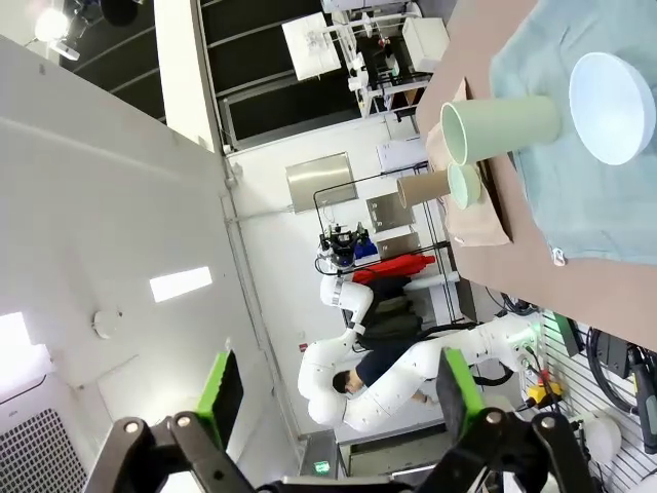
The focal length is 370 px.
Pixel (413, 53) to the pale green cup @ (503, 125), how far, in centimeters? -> 255.7 cm
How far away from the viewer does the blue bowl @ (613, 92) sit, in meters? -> 0.256 m
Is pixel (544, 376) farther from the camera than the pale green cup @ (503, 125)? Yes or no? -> yes
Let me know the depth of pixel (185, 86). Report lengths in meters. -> 3.879 m
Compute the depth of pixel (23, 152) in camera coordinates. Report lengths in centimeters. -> 130.0 cm
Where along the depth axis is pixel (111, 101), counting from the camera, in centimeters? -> 210.3 cm
